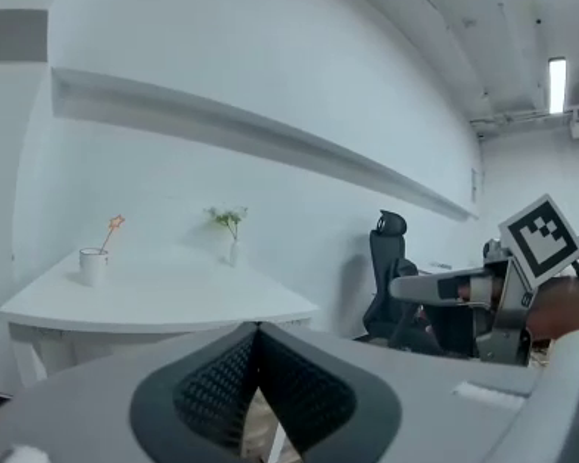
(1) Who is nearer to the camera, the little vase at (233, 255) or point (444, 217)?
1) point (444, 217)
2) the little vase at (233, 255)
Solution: 2)
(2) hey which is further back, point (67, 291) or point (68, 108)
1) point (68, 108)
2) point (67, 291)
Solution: 1)
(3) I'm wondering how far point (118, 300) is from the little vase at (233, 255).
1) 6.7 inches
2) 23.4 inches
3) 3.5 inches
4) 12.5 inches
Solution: 2)
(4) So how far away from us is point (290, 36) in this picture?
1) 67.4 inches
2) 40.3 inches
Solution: 2)
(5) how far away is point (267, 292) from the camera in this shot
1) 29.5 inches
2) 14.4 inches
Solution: 1)
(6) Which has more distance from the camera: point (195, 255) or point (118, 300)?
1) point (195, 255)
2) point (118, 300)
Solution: 1)
